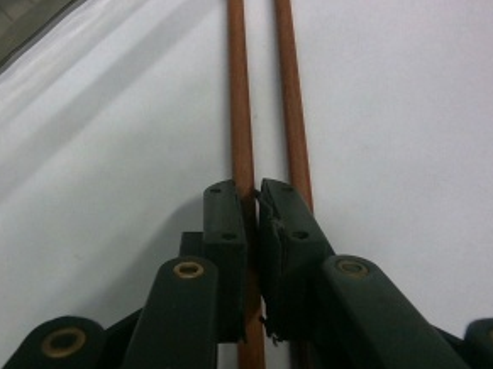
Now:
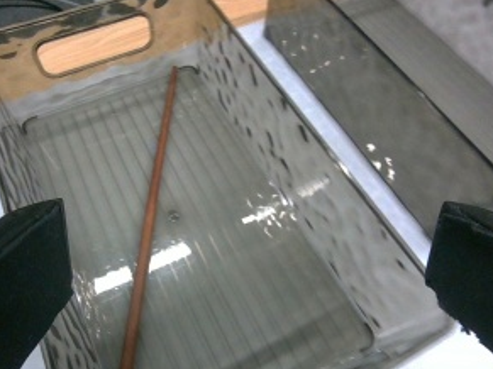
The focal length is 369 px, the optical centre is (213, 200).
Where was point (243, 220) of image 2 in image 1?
out of view
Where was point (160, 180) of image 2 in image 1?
out of view
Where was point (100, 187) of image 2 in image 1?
out of view
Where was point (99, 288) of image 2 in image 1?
out of view
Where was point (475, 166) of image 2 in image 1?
out of view
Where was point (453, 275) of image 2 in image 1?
on the gripper
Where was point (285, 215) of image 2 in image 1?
out of view
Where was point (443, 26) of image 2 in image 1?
out of view
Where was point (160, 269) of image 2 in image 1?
out of view
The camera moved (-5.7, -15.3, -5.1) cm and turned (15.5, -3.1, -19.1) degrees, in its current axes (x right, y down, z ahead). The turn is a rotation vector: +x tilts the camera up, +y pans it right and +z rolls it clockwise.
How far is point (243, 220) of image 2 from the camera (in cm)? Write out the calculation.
Match in image 1: out of view, so can't triangulate
Estimated depth: about 24.8 cm
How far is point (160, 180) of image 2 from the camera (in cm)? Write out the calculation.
Match in image 1: out of view, so can't triangulate
Estimated depth: about 26.0 cm
